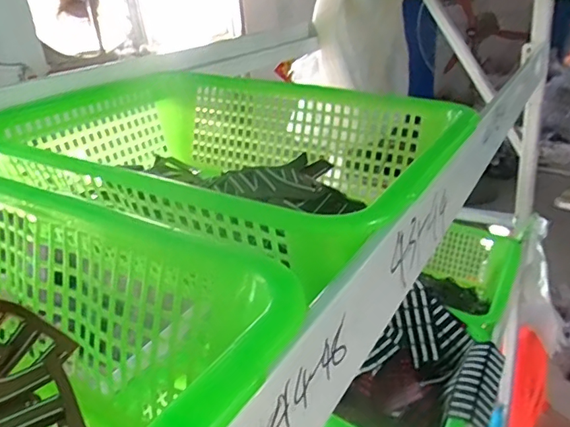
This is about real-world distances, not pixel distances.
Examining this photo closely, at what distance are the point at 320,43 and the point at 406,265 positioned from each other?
30.19 inches

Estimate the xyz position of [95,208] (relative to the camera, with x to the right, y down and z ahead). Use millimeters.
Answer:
(-103, -3, 282)

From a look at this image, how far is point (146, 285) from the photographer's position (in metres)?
0.261

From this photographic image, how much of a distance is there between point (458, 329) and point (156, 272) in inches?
24.67

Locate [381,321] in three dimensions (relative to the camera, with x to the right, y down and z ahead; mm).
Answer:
(50, 56, 269)

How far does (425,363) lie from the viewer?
2.467 feet

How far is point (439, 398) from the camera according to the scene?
66.4 cm

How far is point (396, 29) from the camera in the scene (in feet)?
3.511

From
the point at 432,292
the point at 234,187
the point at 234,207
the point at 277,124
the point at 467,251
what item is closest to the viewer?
the point at 234,207

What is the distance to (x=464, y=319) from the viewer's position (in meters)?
0.787

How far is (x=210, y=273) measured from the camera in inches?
9.49

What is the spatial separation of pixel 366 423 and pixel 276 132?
37.6 centimetres

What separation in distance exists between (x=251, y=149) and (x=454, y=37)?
1.720ft

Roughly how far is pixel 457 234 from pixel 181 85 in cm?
64.8

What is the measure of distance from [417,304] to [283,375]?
660mm

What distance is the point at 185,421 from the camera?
152 millimetres

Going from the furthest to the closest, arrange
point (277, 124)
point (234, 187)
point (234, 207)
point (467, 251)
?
1. point (467, 251)
2. point (277, 124)
3. point (234, 187)
4. point (234, 207)

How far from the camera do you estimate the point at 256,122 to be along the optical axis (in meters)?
0.590

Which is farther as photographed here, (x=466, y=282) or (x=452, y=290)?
(x=466, y=282)

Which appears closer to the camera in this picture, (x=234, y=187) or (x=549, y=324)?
(x=234, y=187)

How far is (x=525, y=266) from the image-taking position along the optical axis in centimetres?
100.5

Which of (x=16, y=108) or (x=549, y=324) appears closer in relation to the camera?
(x=16, y=108)

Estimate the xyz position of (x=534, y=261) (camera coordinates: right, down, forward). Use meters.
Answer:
(0.484, 0.094, 1.003)
